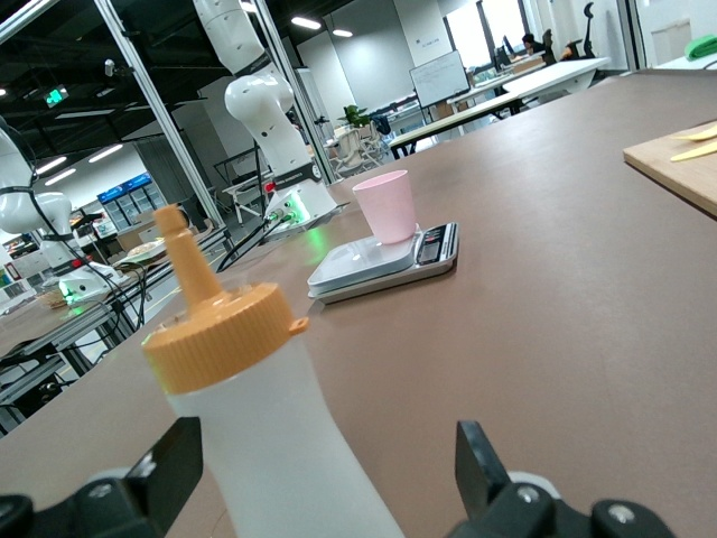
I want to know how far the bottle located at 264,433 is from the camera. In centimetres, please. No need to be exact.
Approximately 13 centimetres.
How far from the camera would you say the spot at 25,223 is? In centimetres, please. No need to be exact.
Approximately 142 centimetres.
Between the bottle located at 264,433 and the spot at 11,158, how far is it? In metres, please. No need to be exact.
Approximately 1.76 metres.
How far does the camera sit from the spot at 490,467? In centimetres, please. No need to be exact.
Approximately 12 centimetres.
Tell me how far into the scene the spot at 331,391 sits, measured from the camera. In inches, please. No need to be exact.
Approximately 15 inches.
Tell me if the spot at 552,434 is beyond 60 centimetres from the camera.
No.
